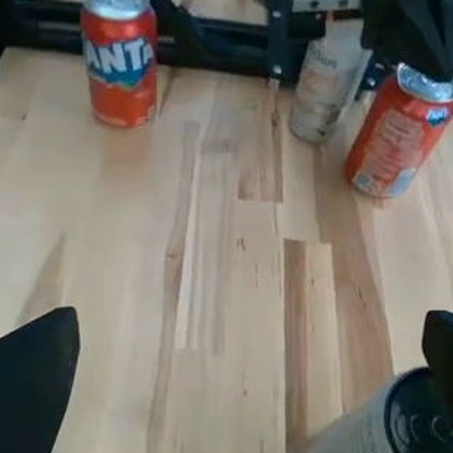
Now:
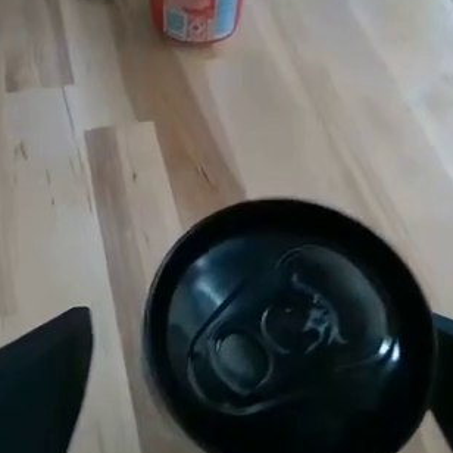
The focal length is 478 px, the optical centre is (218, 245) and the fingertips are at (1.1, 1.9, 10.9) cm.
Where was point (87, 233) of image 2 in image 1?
[275, 312]
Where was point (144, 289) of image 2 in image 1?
[306, 361]
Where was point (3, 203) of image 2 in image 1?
[225, 277]
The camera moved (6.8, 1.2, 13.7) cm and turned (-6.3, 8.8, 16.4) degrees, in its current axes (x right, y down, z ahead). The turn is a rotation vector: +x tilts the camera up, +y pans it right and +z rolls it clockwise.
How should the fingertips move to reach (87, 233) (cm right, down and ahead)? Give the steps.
Match in image 1: (275, 312)
Lens distortion: small
Without the rotation = (275, 312) rotated by (6.3, -8.8, -16.4) degrees = (211, 251)
Disparity in x = 211 - 87 = 124 px
Pixels from centre = 211 - 218 = -7 px
Depth = (focal length * move right - pixels from centre * move ahead) / disparity = (478 * 6.8 - (-7) * 13.7) / 124 = (3250.4 - (-95.9)) / 124 = 3346.3 / 124 = 27.0 cm
Right of the camera = (x - centre x) * depth / focal length = (87 - 218) * 27.0 / 478 = -7.4 cm
Down from the camera = (y - centre y) * depth / focal length = (233 - 245) * 27.0 / 478 = -0.7 cm
From the fingertips = (right, down, depth) - fingertips = (-7.4, -0.7, 27.0) - (1.1, 1.9, 10.9) = (-8.5, -2.6, 16.1) cm
Between the fingers? no
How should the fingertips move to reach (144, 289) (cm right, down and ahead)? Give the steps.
Match in image 1: (306, 361)
Lens distortion: small
Without the rotation = (306, 361) rotated by (6.3, -8.8, -16.4) degrees = (252, 287)
Disparity in x = 252 - 144 = 108 px
Pixels from centre = 252 - 218 = 34 px
Depth = (focal length * move right - pixels from centre * move ahead) / disparity = (478 * 6.8 - 34 * 13.7) / 108 = (3250.4 - 465.8) / 108 = 2784.6 / 108 = 25.8 cm
Right of the camera = (x - centre x) * depth / focal length = (144 - 218) * 25.8 / 478 = -4.0 cm
Down from the camera = (y - centre y) * depth / focal length = (289 - 245) * 25.8 / 478 = 2.4 cm
From the fingertips = (right, down, depth) - fingertips = (-4.0, 2.4, 25.8) - (1.1, 1.9, 10.9) = (-5.1, 0.5, 14.9) cm
Between the fingers? no
